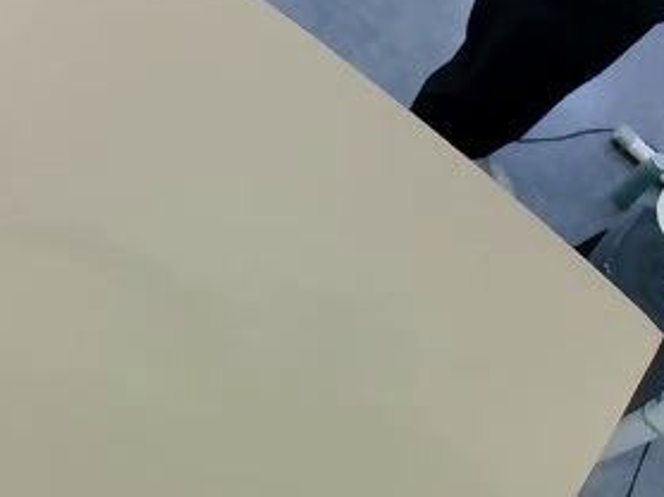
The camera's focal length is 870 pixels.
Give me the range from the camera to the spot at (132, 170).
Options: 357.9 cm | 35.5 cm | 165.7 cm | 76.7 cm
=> 76.7 cm
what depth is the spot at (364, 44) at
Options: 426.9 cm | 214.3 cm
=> 214.3 cm
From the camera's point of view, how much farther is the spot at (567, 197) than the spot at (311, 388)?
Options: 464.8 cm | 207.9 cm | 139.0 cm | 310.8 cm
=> 139.0 cm
